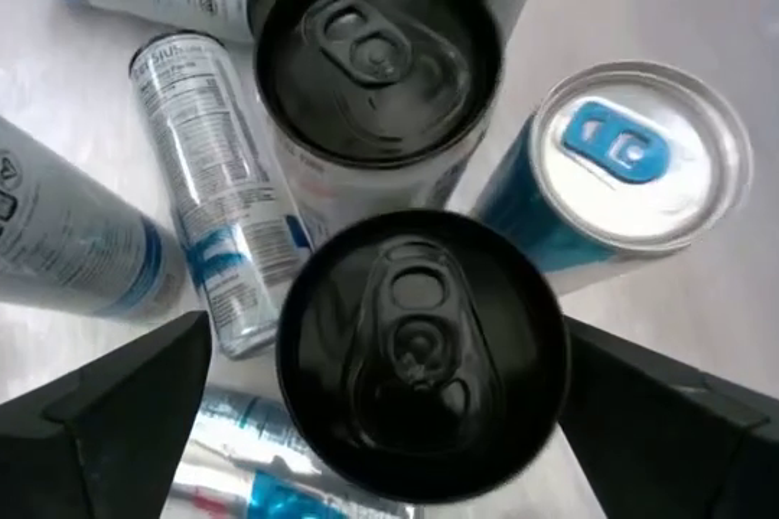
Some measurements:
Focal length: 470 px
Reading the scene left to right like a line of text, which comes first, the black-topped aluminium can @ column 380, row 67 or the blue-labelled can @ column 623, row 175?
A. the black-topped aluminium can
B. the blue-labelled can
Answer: A
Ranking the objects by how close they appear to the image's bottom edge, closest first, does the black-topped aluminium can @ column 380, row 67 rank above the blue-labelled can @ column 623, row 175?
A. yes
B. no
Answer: B
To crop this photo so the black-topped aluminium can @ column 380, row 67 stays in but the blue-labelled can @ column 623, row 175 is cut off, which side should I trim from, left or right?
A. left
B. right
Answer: B
